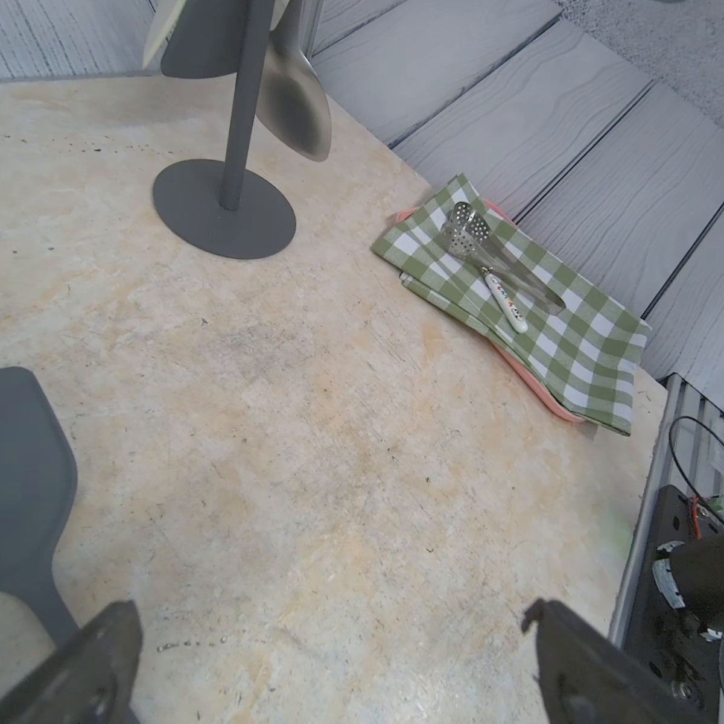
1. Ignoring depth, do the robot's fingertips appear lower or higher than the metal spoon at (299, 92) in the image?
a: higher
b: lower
b
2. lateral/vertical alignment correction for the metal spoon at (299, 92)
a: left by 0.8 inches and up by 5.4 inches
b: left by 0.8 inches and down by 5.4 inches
a
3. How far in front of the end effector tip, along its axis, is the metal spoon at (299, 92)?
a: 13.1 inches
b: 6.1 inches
a
